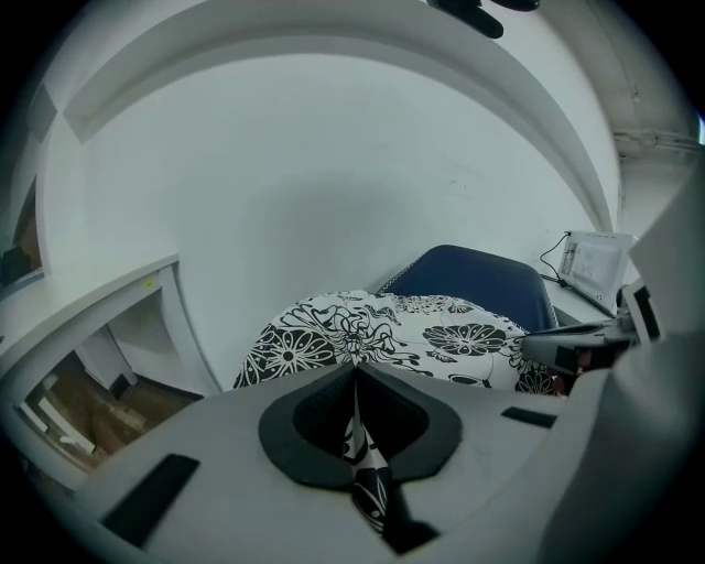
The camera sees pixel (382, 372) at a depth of 0.089m.
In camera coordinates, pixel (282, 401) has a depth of 0.058m.
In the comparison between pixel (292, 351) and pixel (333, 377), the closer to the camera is pixel (333, 377).
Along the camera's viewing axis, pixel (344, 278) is 0.437m out.
